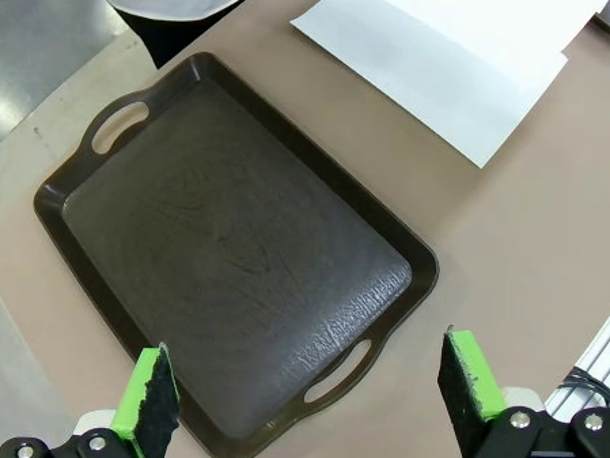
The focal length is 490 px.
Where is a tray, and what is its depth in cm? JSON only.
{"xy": [218, 238], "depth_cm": 52.0}
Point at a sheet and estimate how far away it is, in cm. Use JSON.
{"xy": [468, 98], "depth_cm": 54.1}
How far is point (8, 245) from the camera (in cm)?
56.2
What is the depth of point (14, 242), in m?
0.562
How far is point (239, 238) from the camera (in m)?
0.517
